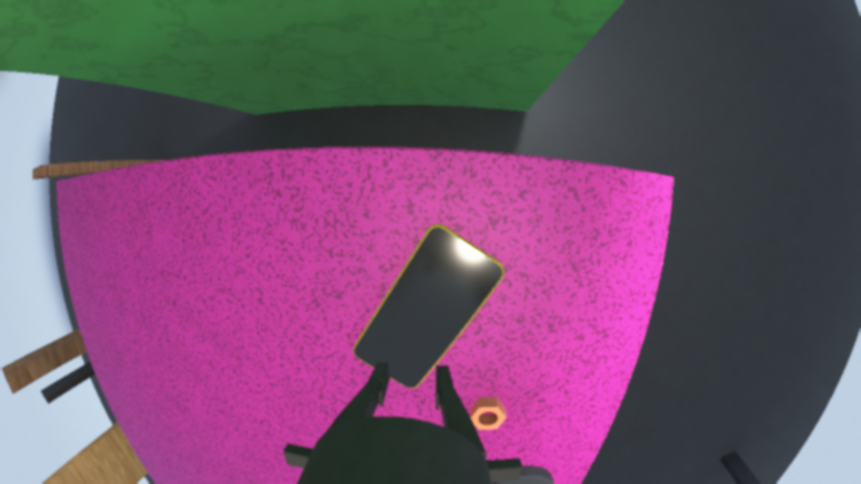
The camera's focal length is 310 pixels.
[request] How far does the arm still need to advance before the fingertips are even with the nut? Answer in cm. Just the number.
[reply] 10.7
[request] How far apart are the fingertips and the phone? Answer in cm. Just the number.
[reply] 10.4
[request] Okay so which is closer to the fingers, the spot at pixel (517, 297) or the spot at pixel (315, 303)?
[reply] spot at pixel (517, 297)
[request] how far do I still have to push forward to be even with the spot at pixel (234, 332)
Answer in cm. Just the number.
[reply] 13.9
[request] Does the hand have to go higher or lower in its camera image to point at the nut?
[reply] down
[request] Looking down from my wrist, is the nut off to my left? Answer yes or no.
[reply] no
